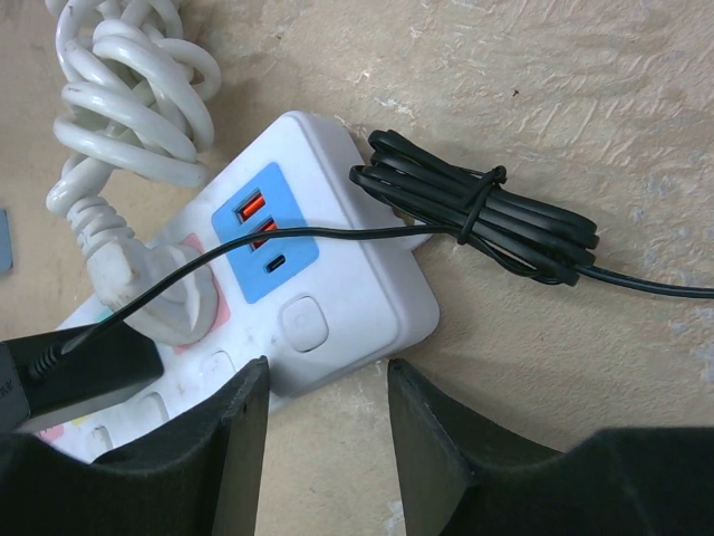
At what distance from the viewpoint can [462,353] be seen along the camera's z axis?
0.498 feet

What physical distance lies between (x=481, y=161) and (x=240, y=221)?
0.077 meters

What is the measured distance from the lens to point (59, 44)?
0.165m

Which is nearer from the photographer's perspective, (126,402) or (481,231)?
(481,231)

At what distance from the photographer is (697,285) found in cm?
12.2

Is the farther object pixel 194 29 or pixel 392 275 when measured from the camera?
pixel 194 29

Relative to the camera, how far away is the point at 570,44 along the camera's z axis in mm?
133

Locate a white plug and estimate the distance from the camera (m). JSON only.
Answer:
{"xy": [180, 313], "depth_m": 0.154}

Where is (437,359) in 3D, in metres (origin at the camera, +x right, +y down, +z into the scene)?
(0.026, 0.029, 0.156)

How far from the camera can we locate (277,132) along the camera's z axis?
0.145 metres

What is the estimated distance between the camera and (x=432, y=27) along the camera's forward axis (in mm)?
152

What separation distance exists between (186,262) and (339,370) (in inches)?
2.41

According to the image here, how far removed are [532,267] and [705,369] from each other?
48 mm

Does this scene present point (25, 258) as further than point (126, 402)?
Yes

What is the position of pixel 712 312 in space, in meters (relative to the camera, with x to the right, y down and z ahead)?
(0.087, 0.011, 0.120)

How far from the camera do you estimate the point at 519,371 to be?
0.471ft

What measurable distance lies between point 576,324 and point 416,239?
0.050 m

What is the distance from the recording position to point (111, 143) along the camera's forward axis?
144mm
